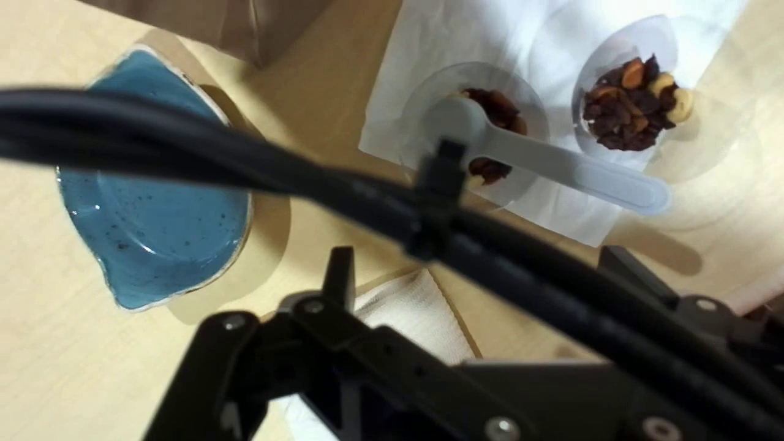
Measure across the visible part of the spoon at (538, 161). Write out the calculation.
True size ≈ 14.5 cm
Endpoints: (425, 114), (659, 213)
Size in pixels = sqrt((659 - 425)^2 + (213 - 114)^2) = 254 px
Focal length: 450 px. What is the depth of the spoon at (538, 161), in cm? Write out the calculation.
Distance = focal length * true size / size in pixels = 450 * 14.5 / 254 = 25.7 cm
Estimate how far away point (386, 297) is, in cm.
35.6
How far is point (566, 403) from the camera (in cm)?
8.6
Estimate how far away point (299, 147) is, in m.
0.363
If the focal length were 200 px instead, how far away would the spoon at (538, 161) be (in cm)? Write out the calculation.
Distance = focal length * true size / size in pixels = 200 * 14.5 / 254 = 11.4 cm
